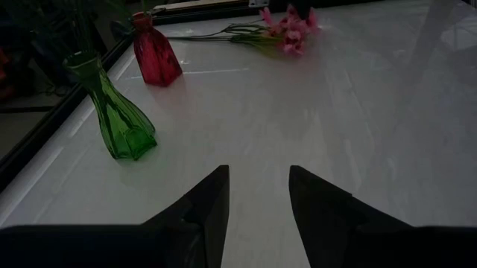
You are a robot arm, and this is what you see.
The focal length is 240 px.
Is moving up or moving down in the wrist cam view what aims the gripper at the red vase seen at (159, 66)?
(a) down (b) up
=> b
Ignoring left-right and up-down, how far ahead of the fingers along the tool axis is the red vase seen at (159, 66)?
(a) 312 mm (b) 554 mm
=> a
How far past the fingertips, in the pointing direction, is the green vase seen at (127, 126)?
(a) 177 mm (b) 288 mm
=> a
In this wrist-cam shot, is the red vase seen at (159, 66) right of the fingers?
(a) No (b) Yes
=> a
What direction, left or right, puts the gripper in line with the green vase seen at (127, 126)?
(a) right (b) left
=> b
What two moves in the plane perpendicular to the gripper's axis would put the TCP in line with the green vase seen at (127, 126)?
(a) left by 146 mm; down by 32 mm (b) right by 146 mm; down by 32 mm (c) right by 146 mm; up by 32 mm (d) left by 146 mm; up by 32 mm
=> a
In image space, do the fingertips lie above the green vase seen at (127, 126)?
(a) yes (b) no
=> b
